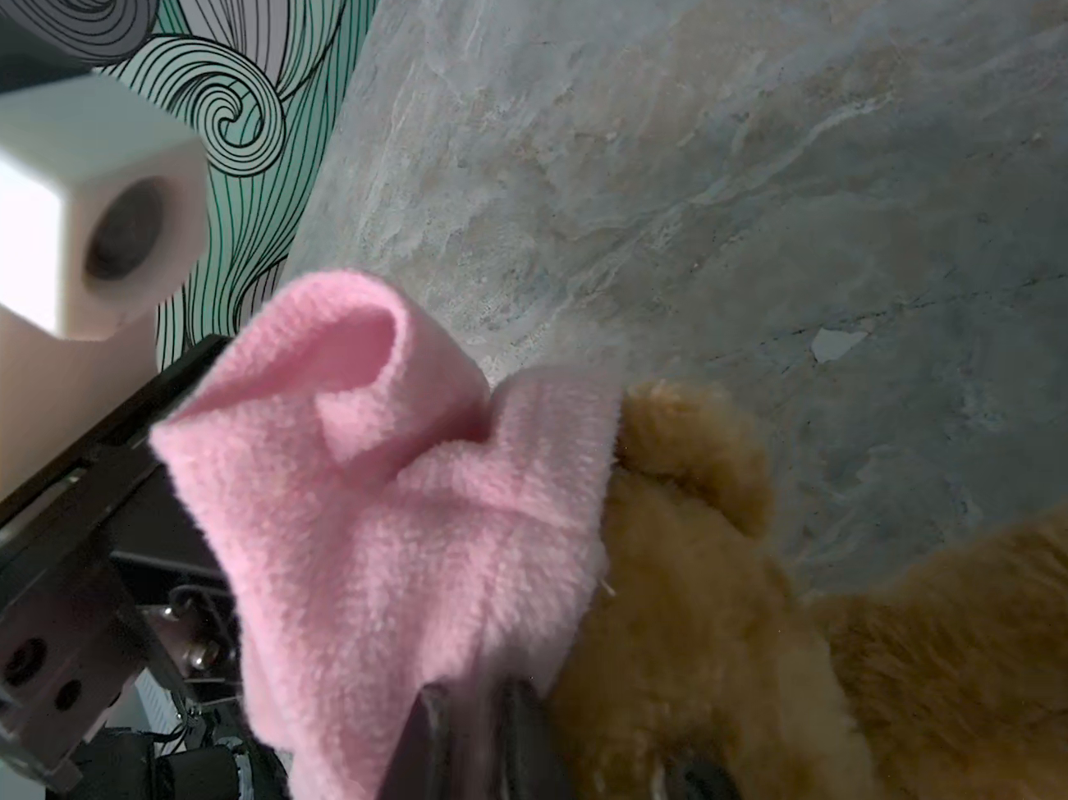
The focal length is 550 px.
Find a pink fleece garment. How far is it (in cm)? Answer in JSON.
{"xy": [392, 498], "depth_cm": 10.0}
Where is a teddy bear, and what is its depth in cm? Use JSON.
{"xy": [1033, 751], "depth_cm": 13.7}
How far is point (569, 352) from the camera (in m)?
0.34
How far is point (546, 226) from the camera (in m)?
0.38
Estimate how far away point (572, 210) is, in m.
0.37
